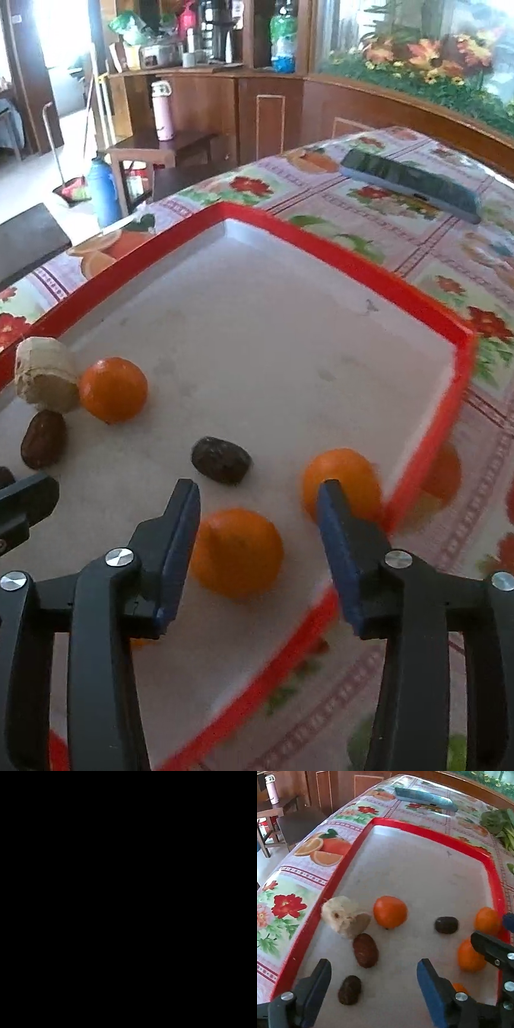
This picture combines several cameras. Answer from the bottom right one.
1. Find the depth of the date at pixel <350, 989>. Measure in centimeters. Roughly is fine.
About 13 cm.
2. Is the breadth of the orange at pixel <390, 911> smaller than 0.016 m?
No.
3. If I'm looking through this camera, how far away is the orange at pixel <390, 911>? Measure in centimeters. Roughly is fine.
About 16 cm.
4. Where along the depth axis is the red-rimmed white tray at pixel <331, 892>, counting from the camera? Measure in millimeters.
About 176 mm.
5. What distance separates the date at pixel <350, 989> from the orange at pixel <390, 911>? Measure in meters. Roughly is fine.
About 0.08 m.
